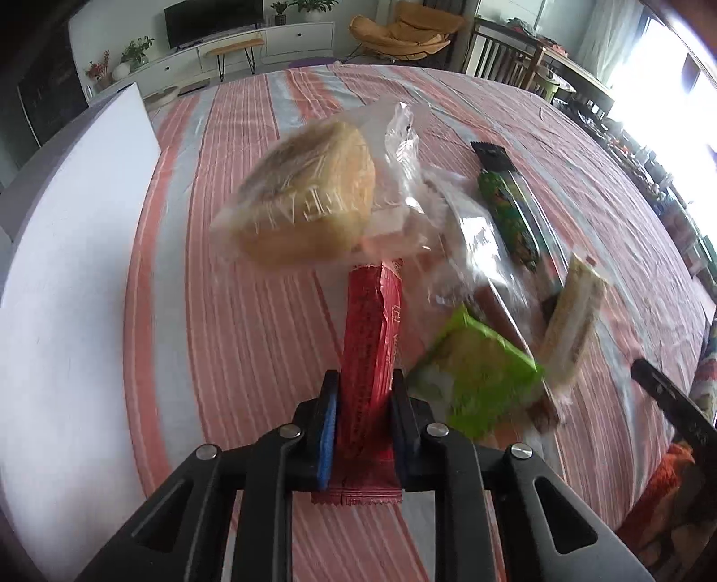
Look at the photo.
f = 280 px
the point at (352, 494) distance to camera (millimetres) = 82
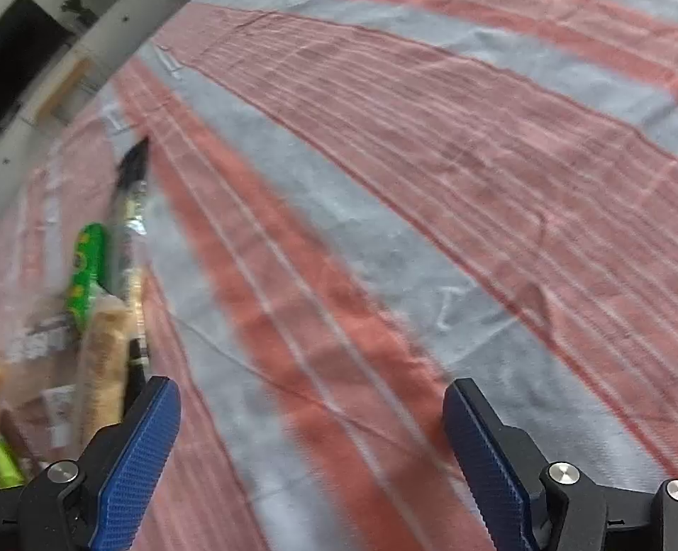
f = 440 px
the point at (182, 549) distance to camera (millimetres) = 138
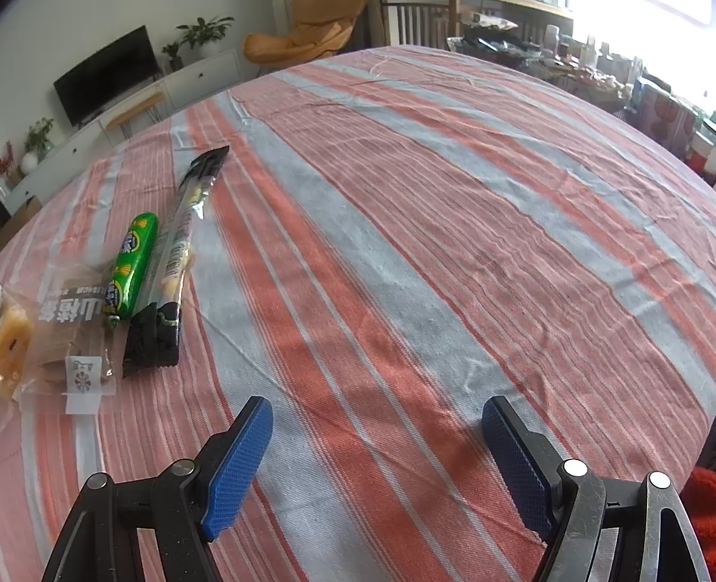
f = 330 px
the point at (581, 450) distance to camera (millimetres) = 94
